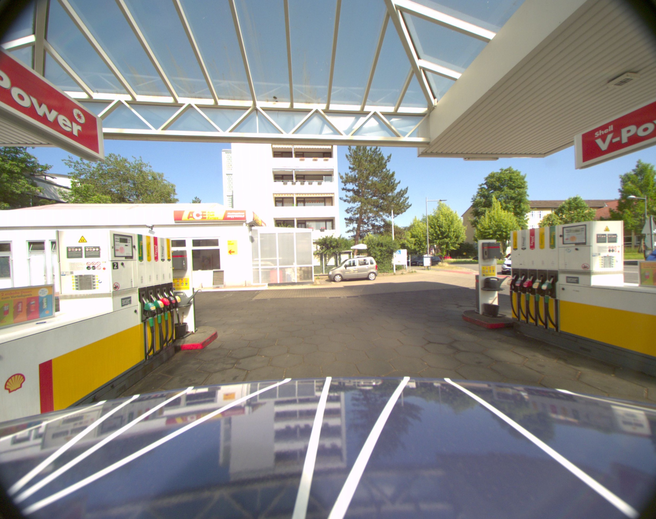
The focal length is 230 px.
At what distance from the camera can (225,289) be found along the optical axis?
1267cm

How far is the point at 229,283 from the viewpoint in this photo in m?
13.0

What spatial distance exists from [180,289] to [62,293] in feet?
6.66

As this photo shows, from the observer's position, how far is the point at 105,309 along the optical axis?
259 centimetres

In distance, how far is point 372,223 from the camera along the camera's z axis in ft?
103

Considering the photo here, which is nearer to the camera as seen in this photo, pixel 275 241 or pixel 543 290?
pixel 543 290

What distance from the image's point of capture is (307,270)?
1394 centimetres

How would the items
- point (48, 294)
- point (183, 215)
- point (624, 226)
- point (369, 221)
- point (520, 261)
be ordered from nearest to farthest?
point (48, 294) → point (520, 261) → point (183, 215) → point (369, 221) → point (624, 226)

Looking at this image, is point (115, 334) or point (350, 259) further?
point (350, 259)

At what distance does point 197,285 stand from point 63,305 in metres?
11.3

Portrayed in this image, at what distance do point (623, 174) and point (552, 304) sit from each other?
57087 mm

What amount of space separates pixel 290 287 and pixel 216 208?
22.2ft

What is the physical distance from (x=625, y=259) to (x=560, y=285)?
0.79 metres

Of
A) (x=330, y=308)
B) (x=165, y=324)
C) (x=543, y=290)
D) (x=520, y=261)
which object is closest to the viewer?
(x=165, y=324)

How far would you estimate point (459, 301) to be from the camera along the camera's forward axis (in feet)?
27.0

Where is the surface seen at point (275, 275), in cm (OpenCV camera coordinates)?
(-322, 81, 1382)

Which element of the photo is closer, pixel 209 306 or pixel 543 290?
pixel 543 290

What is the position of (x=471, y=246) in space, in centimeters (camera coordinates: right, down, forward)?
(3728, -401, 6038)

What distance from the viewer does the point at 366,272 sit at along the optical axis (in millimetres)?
15810

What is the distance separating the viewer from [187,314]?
4.53 m

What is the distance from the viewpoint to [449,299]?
8566 millimetres

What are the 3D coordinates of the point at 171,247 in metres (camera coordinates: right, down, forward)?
(-9.20, -0.84, 13.46)

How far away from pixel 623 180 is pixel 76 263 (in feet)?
201
